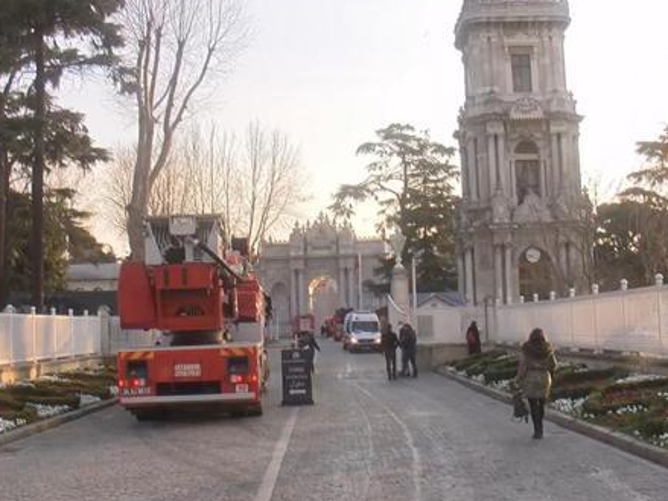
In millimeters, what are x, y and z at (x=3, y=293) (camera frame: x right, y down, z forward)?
(-10963, 1414, 33034)

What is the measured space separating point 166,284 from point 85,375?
38.3 ft

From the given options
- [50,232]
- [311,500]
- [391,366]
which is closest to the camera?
[311,500]

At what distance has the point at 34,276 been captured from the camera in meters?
33.0

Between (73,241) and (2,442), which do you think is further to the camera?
(73,241)

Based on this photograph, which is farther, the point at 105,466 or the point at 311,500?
the point at 105,466

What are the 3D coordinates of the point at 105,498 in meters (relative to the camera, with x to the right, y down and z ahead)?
(-2.28, 2.48, 9.95)

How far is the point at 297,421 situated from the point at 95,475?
6.64 metres

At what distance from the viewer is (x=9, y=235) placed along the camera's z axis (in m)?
47.5

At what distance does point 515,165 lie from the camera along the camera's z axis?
2829 inches

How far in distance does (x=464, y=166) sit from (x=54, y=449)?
62.7 m

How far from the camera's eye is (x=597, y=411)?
15.5 m

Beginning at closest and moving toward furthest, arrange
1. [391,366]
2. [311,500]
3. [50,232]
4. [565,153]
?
[311,500] → [391,366] → [50,232] → [565,153]

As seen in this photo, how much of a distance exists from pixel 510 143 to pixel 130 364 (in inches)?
2244

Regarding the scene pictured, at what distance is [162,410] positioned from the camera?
18787mm

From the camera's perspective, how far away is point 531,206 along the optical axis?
68.7 meters

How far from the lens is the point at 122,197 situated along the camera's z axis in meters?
52.1

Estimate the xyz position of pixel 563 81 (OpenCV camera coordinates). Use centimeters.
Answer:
(1675, -1231, 7182)

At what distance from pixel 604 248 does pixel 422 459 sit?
44109 mm

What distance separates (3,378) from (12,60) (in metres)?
13.0

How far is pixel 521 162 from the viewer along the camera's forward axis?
2843 inches

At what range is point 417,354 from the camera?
38.5 metres

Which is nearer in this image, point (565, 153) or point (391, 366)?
point (391, 366)
